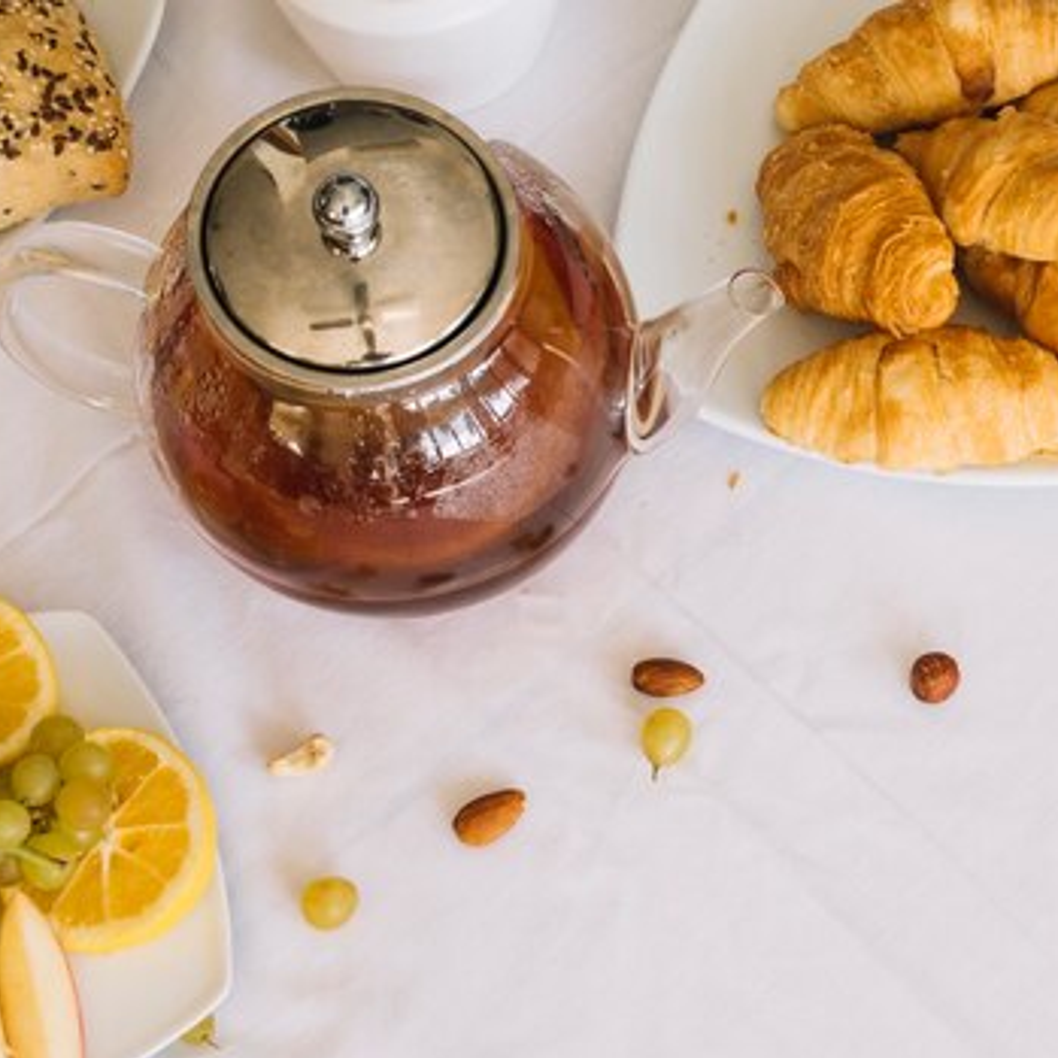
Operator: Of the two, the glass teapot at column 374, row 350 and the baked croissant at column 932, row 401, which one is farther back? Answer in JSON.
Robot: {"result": "baked croissant"}
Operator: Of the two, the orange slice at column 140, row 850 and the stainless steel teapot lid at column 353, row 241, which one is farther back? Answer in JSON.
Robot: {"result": "orange slice"}
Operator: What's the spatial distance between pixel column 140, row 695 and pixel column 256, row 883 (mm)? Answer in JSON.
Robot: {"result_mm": 67}
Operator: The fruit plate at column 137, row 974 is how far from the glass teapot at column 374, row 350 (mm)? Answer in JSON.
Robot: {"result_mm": 226}
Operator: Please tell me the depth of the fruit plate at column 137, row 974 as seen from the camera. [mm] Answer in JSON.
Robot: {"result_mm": 862}
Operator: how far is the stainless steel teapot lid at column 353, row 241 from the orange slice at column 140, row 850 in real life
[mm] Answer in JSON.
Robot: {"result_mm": 217}
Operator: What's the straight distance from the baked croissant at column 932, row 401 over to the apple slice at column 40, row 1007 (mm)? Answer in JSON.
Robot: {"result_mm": 314}
